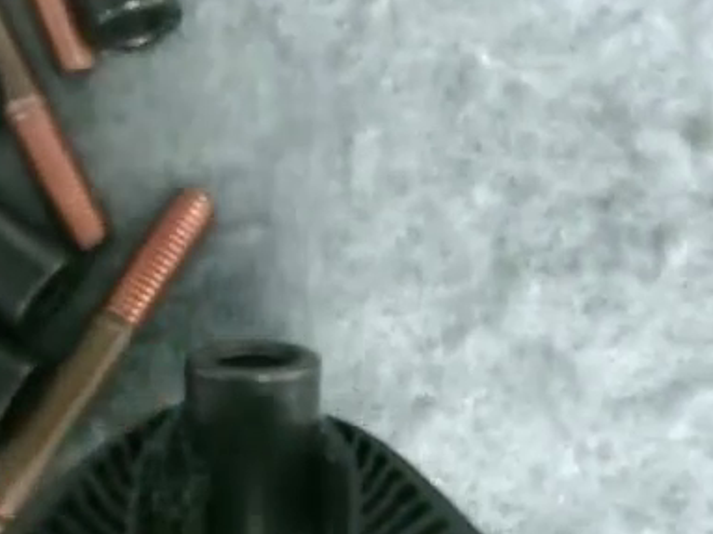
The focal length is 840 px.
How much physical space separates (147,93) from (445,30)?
58 millimetres

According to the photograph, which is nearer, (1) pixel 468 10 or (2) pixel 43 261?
(2) pixel 43 261

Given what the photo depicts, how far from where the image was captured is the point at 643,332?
0.16m

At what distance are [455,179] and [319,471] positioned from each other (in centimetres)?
6.5

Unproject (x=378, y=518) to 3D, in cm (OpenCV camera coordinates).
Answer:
(0.3, 3.1, 10.3)

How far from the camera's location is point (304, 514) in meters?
0.12

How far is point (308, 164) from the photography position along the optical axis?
15.7cm

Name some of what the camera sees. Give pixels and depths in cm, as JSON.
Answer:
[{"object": "black sleeve", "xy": [252, 473], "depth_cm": 11.2}]

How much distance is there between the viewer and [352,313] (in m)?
0.15

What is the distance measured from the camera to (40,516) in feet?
0.31

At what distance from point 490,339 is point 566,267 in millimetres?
20

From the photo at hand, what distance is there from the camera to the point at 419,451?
0.15m

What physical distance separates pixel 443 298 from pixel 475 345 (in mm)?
10

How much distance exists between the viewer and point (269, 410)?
11.2 centimetres

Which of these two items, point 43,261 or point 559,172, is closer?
point 43,261

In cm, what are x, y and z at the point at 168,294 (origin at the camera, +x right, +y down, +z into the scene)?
(-3.4, 0.5, 15.1)

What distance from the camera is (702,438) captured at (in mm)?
155
